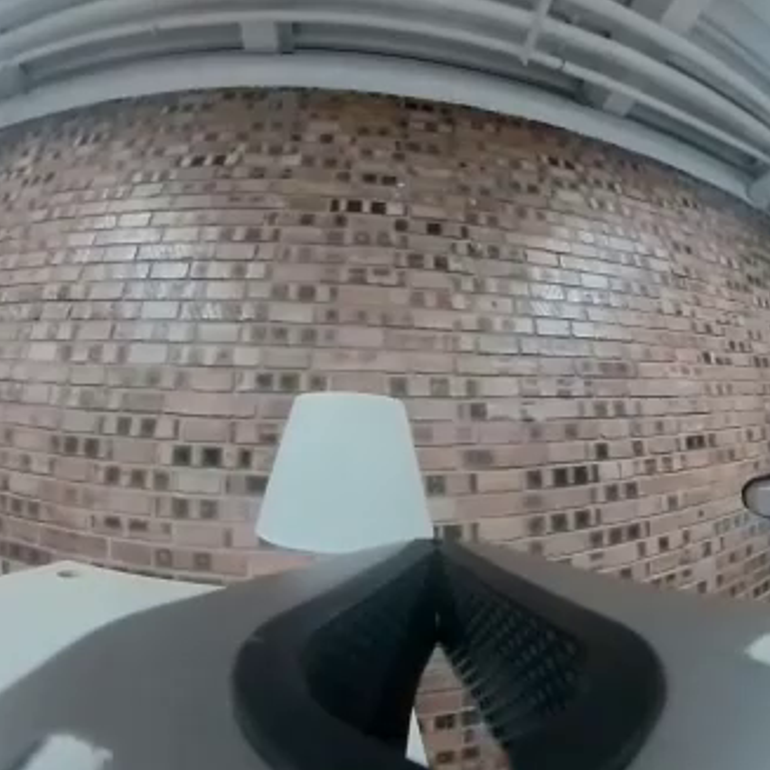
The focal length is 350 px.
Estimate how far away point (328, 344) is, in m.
0.867
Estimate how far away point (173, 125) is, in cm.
96.5
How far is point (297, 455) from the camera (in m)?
0.364
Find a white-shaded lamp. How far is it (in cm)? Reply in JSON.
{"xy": [347, 481], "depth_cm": 35.3}
